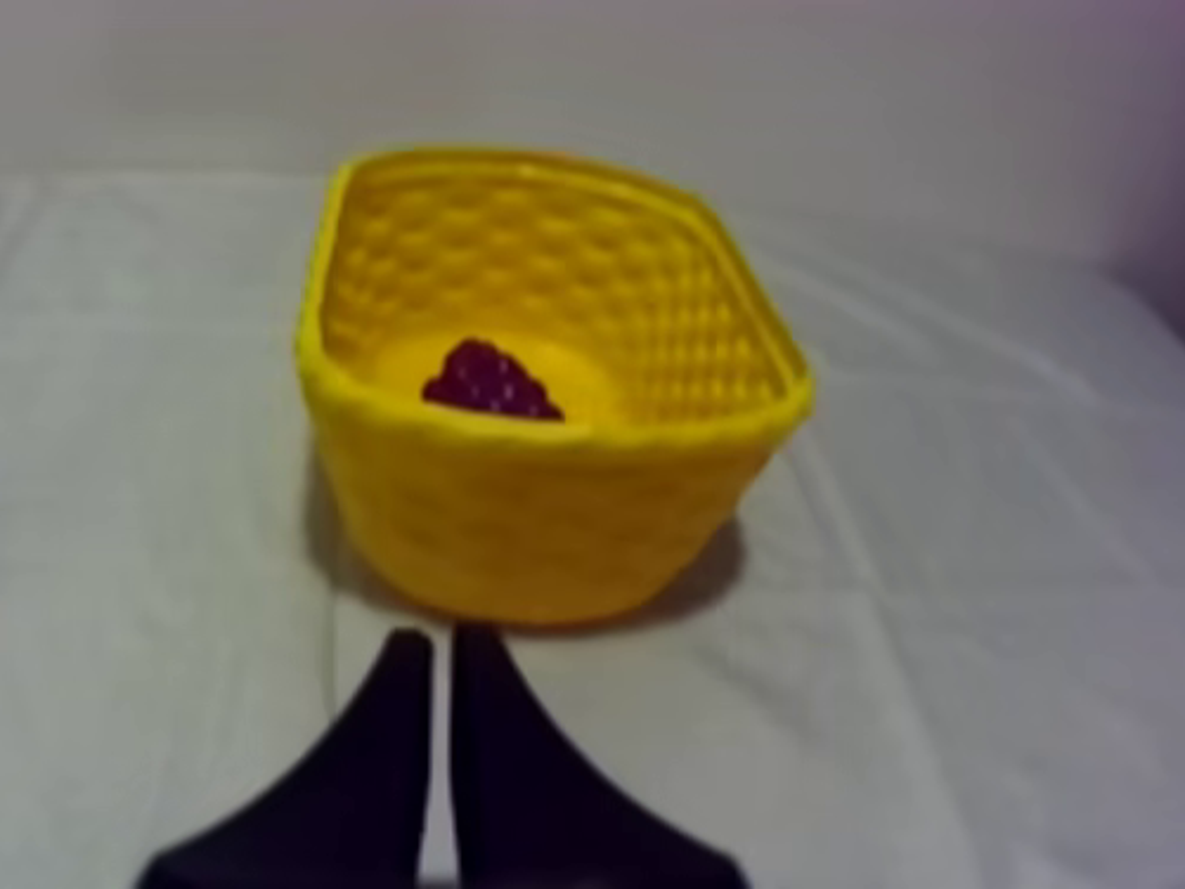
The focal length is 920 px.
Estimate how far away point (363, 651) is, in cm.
33.2
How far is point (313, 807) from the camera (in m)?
0.07
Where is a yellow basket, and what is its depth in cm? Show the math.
Position in the image: (526, 518)
Opposite edges: (300, 359), (797, 422)
Apparent size = sqrt((797 - 300)**2 + (422 - 359)**2) = 501 px
Physical size ~ 16.2 cm
Depth = focal length * physical size / apparent size = 920 * 16.2 / 501 = 29.7 cm
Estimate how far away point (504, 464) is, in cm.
27.5
